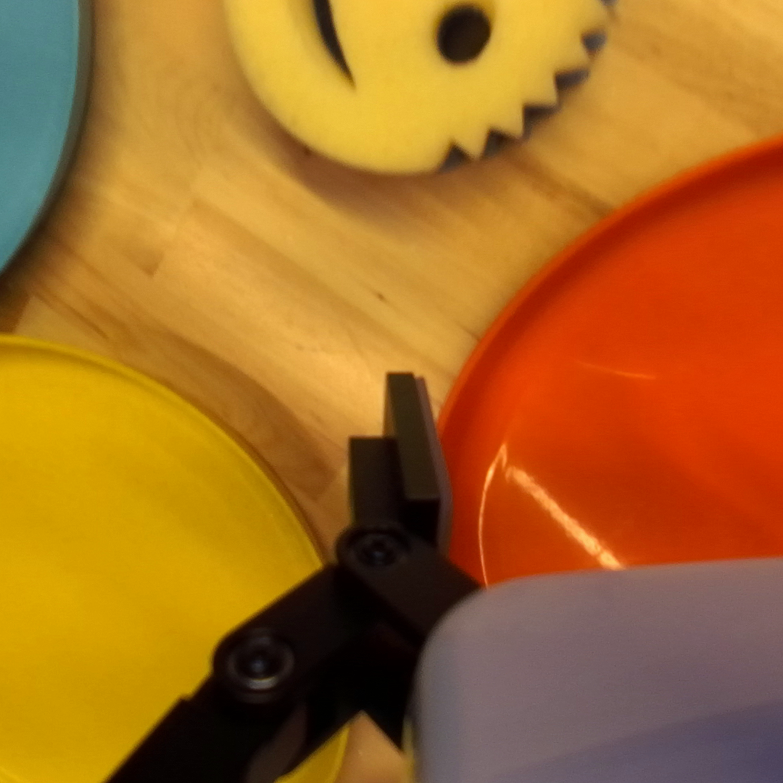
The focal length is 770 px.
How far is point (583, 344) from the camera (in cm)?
23.2
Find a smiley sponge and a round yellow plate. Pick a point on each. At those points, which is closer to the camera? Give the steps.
Smiley sponge: at (400, 83), depth ~ 21.7 cm
Round yellow plate: at (47, 531), depth ~ 31.8 cm
Depths: 21.7 < 31.8
Answer: smiley sponge
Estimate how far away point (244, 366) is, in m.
0.273
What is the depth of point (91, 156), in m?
0.267
